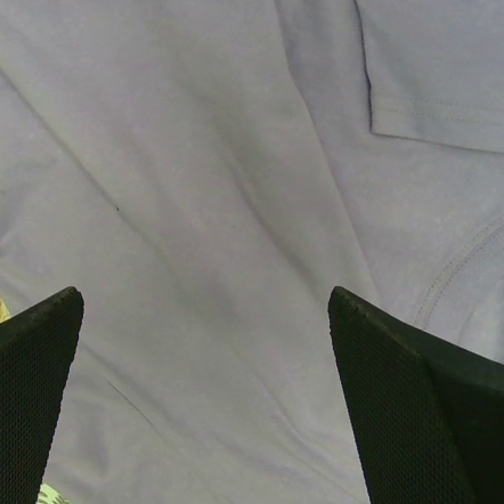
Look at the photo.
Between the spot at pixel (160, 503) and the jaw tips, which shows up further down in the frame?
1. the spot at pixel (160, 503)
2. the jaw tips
1. the spot at pixel (160, 503)
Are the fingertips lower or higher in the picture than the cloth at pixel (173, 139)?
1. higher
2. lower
2. lower
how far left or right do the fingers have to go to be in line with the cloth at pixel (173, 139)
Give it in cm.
1.8 cm to the left
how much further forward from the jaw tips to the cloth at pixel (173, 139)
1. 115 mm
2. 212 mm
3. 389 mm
1. 115 mm
